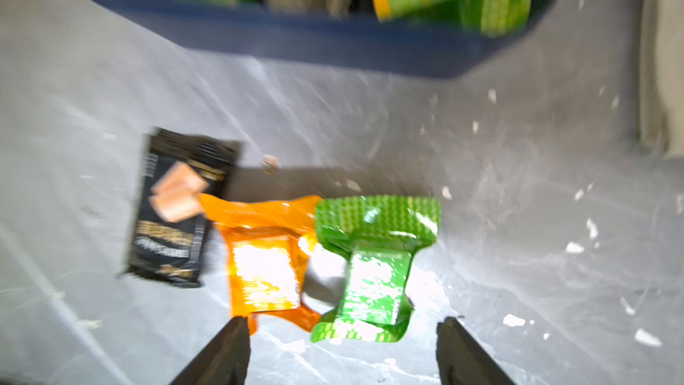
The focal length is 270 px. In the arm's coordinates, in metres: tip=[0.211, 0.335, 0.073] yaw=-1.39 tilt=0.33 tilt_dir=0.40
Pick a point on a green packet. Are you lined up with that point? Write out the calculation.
Green packet: at (376, 231)
Where the gripper would land: (346, 263)
Offset right in the image ≈ 0.017 m
Offset up in the image ≈ 0.016 m
Image right, in the arm's axes = (cos(yaw), sin(yaw)) = (cos(-1.39), sin(-1.39)) = (0.180, -0.984)
Image up, in the arm's axes = (-sin(yaw), cos(yaw)) = (0.984, 0.180)
Move = offset right × image right + offset up × image up = 0.017 × (0.180, -0.984) + 0.016 × (0.984, 0.180) = (0.019, -0.014) m
Target = tip + move = (0.211, 0.335) + (0.019, -0.014) = (0.230, 0.321) m
Distance to move = √(0.019² + (-0.014)²) = 0.024 m
Lined up (within 0.02 m)? 0.024 ≥ 0.02, so no
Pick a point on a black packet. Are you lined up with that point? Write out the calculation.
Black packet: at (165, 255)
Where the gripper would land: (346, 263)
Offset right in the image ≈ -0.105 m
Offset up in the image ≈ 0.001 m
Image right, in the arm's axes = (cos(yaw), sin(yaw)) = (cos(-1.39), sin(-1.39)) = (0.180, -0.984)
Image up, in the arm's axes = (-sin(yaw), cos(yaw)) = (0.984, 0.180)
Move = offset right × image right + offset up × image up = -0.105 × (0.180, -0.984) + 0.001 × (0.984, 0.180) = (-0.018, 0.103) m
Target = tip + move = (0.211, 0.335) + (-0.018, 0.103) = (0.193, 0.438) m
Distance to move = √((-0.018)² + 0.103²) = 0.105 m
Lined up (within 0.02 m)? 0.105 ≥ 0.02, so no
